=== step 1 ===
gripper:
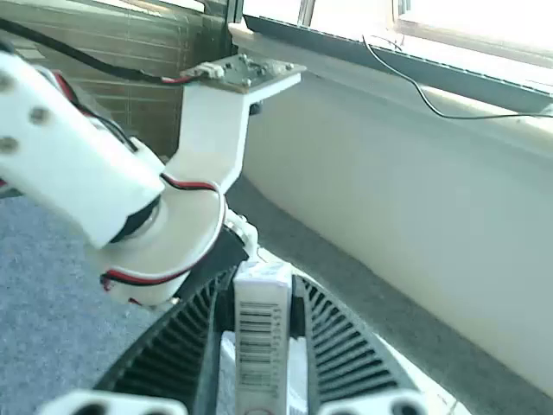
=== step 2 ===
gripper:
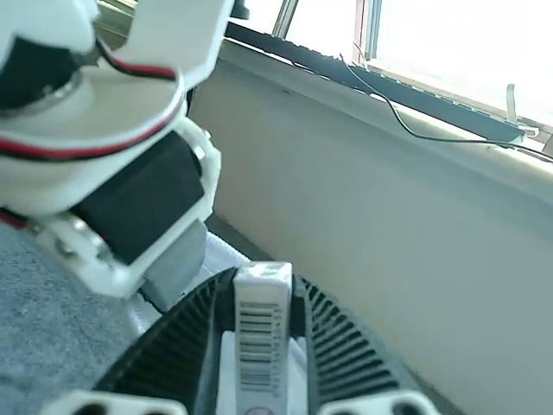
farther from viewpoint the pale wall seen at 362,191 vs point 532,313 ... The pale wall seen at 362,191.
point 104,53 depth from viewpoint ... 102 millimeters.
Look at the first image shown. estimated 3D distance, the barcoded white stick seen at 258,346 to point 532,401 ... 442 millimeters.
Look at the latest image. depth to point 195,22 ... 111 millimeters.
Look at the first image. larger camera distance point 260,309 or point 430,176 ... Point 430,176.
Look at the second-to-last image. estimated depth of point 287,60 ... 597 millimeters.
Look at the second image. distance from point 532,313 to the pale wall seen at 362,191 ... 222 millimeters.
